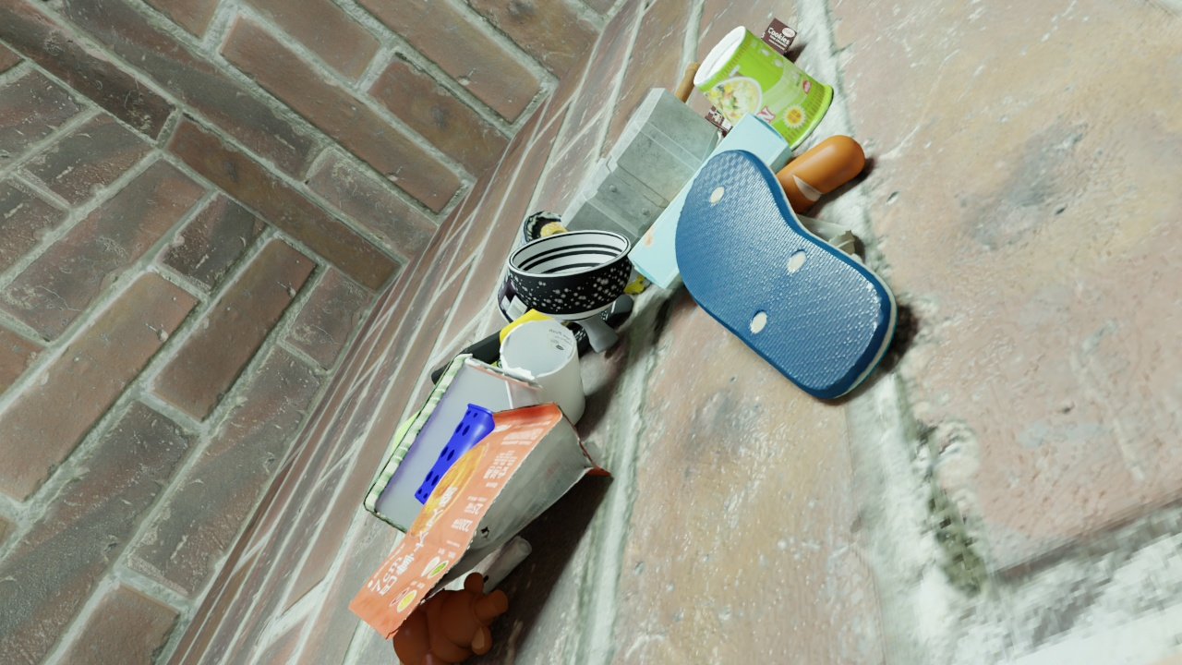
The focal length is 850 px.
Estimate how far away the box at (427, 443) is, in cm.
94.5
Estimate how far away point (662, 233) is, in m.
0.941
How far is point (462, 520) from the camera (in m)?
0.687
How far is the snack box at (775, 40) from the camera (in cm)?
98.3
